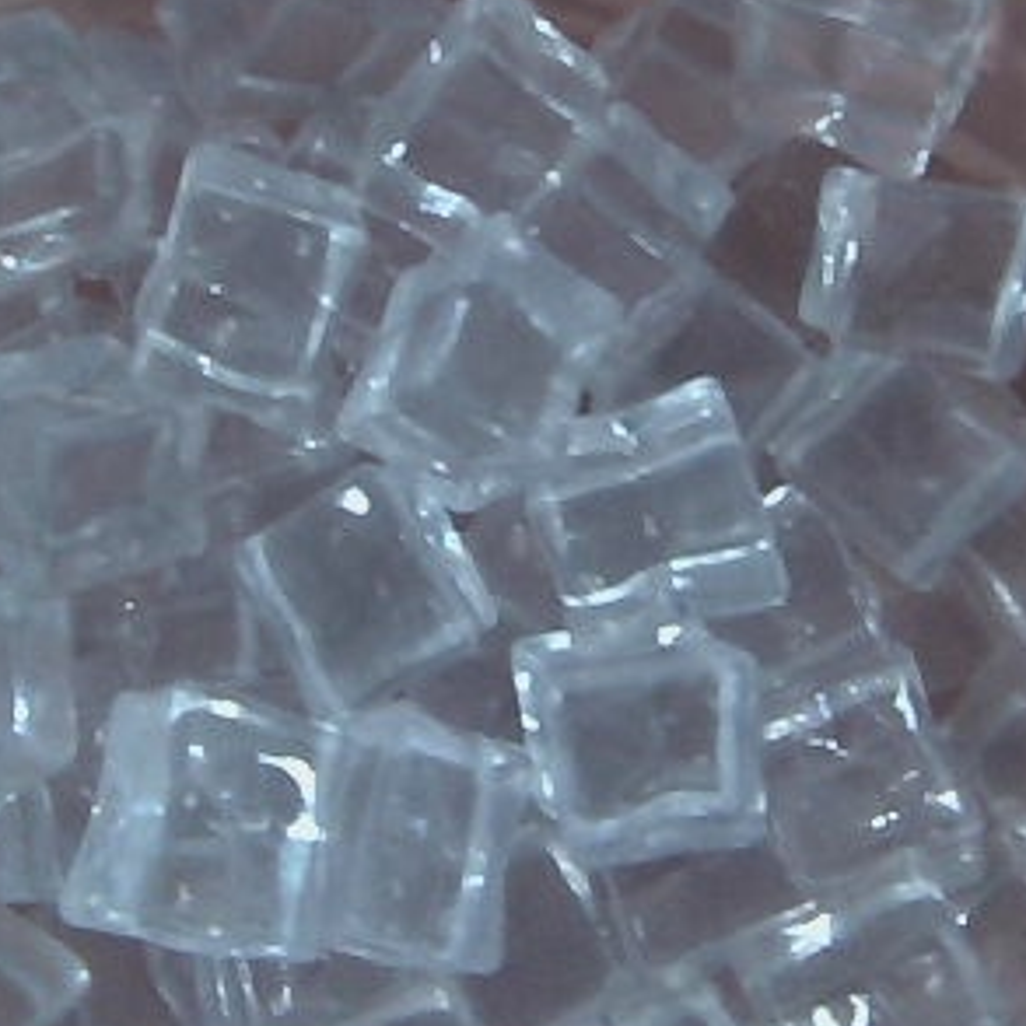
the cube near column 642, row 723 physical width (cm): 2.5
distance from camera to the cube near column 642, row 723 (cm): 17.6
